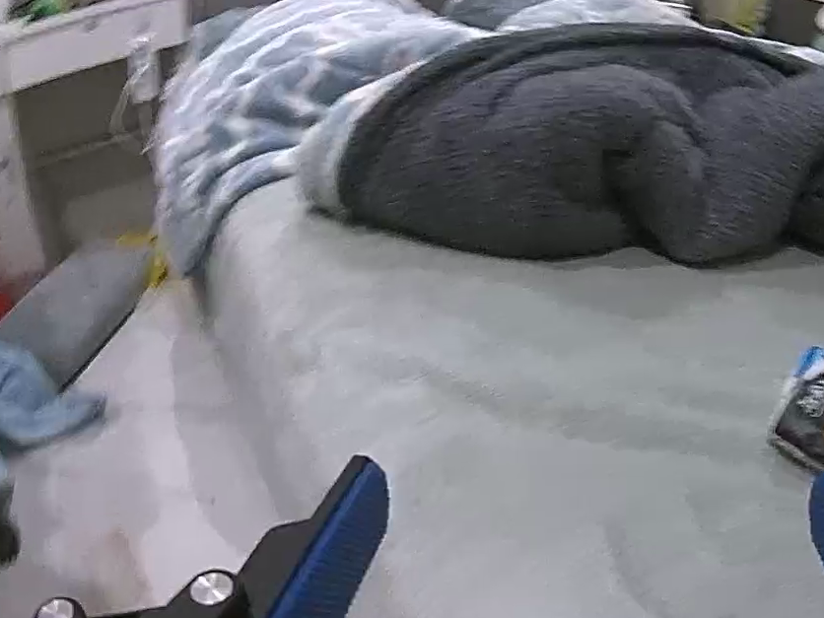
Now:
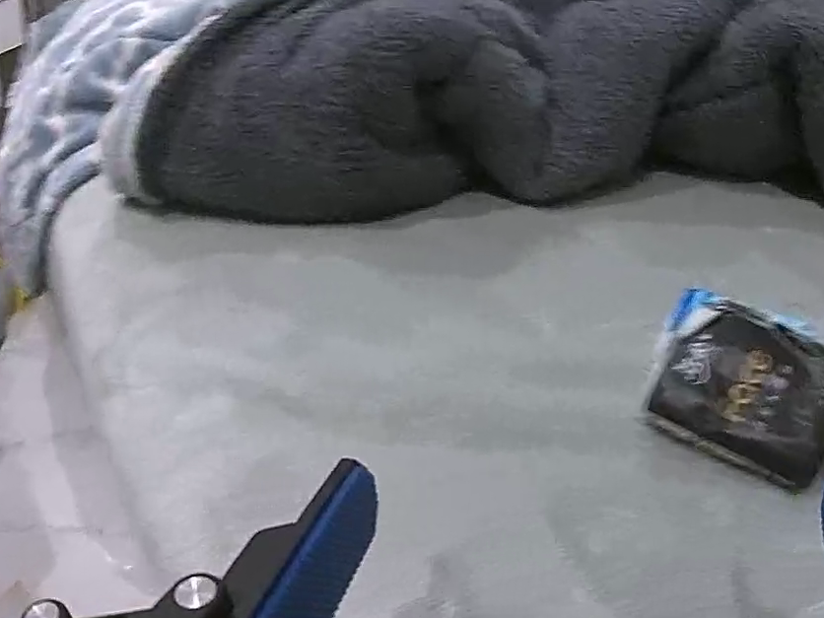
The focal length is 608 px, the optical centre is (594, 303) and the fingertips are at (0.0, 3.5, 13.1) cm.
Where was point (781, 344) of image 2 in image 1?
out of view
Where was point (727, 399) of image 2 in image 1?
out of view
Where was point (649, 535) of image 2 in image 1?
[765, 524]
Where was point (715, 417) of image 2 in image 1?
out of view
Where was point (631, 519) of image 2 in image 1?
[753, 511]
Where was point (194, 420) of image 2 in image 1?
[389, 400]
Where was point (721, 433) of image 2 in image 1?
out of view
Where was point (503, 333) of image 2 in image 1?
[657, 364]
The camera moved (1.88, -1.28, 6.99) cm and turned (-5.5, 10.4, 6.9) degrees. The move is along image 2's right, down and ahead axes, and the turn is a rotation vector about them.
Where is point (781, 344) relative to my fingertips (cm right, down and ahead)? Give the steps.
Match in image 1: out of view, so can't triangulate
Estimated depth ≈ 23.2 cm
Right of the camera ≈ 7.4 cm
Down from the camera ≈ 1.6 cm
From the fingertips = (right, down, depth) − fingertips = (7.4, 1.6, 23.2) − (0.0, 3.5, 13.1) = (7.4, -1.9, 10.1) cm
Would the fingertips close on that exact spot? no
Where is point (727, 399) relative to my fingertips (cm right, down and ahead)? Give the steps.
Match in image 1: out of view, so can't triangulate
Estimated depth ≈ 22.1 cm
Right of the camera ≈ 5.0 cm
Down from the camera ≈ 3.6 cm
From the fingertips = (right, down, depth) − fingertips = (5.0, 3.6, 22.1) − (0.0, 3.5, 13.1) = (5.0, 0.1, 9.0) cm
Would the fingertips close on that exact spot? no
